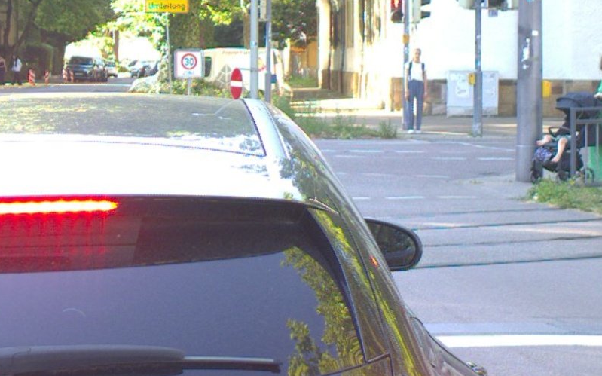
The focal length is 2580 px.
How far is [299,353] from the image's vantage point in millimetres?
3895

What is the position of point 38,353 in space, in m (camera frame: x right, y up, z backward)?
(-0.39, -0.24, -3.81)

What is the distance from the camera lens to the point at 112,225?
13.5 ft

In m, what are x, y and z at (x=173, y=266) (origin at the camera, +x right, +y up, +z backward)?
(-0.20, -0.12, -4.11)

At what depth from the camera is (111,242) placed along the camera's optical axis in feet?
13.3

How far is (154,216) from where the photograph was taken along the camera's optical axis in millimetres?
4095

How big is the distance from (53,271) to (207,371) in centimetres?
45

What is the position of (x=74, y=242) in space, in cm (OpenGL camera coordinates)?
(-36, -9, -409)

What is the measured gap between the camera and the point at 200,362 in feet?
12.7

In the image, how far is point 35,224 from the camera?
157 inches

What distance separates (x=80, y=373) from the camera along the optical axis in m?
3.88

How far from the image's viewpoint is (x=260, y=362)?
12.8 feet

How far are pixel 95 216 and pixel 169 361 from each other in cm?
40

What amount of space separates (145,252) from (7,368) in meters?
0.33

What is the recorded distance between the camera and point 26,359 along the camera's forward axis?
3.74 m

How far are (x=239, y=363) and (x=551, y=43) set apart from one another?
5551cm
